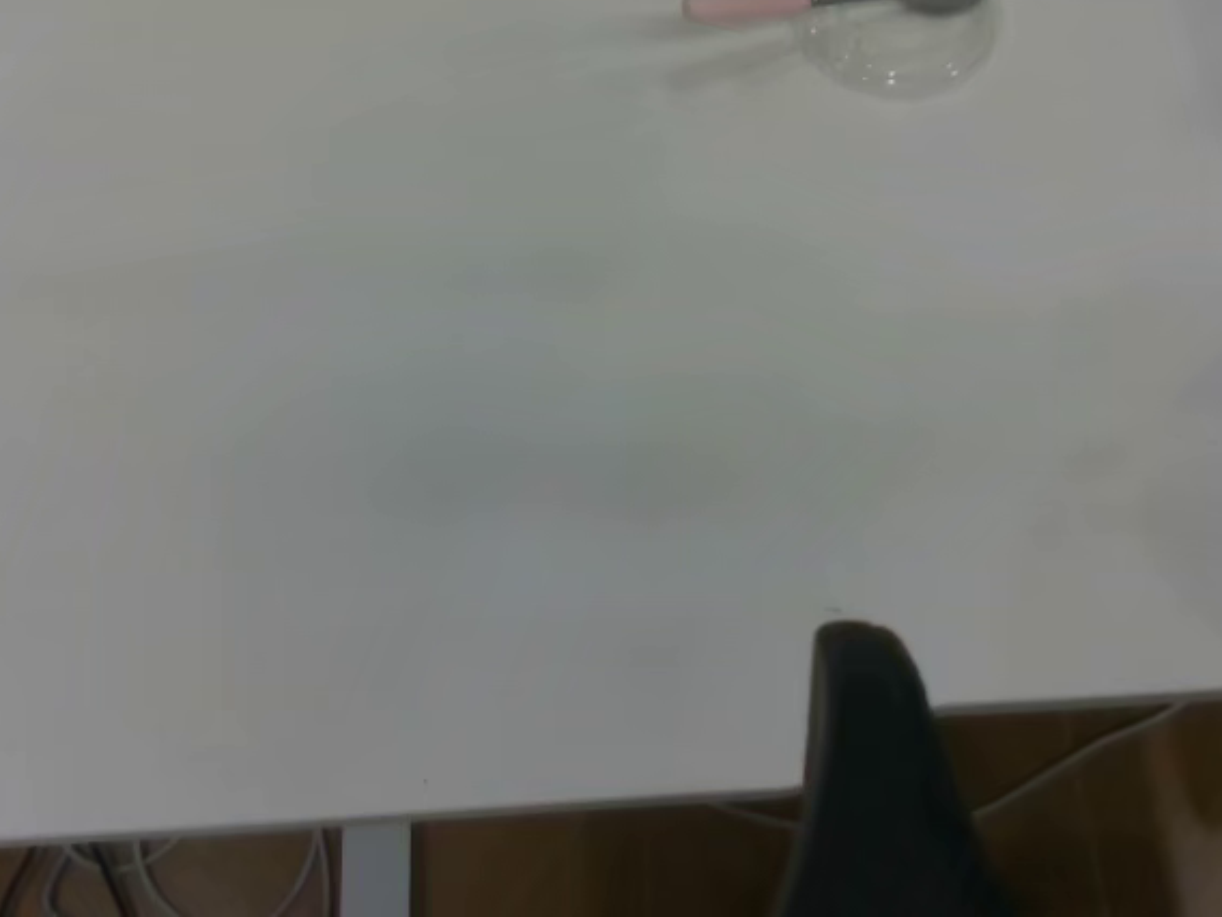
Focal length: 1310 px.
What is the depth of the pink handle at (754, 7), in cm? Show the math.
True size ≈ 5.6 cm
Edges: (683, 7), (810, 7)
Size in the image = 810 − 683 = 127 px
Depth = focal length × true size / size in the image = 1310 × 5.6 / 127 = 57.8 cm
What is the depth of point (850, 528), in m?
0.483
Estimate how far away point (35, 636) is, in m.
0.464
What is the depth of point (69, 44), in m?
0.574
